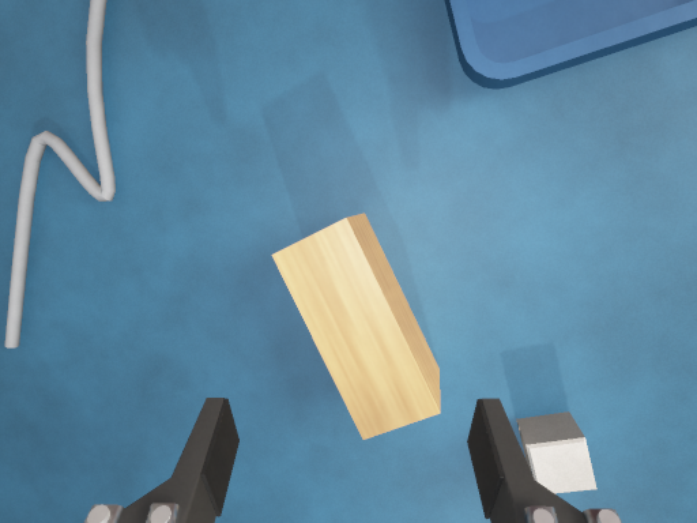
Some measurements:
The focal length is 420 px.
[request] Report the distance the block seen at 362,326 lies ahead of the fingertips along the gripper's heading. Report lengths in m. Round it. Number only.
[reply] 0.04
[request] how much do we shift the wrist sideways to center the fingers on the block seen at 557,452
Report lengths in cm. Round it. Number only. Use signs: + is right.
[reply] 9
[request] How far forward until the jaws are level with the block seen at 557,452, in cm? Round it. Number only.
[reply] 2
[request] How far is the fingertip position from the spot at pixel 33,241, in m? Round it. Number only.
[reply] 0.22
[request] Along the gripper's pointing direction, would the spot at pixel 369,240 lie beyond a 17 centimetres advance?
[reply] Nope.
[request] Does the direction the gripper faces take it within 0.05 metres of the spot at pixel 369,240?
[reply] Yep.
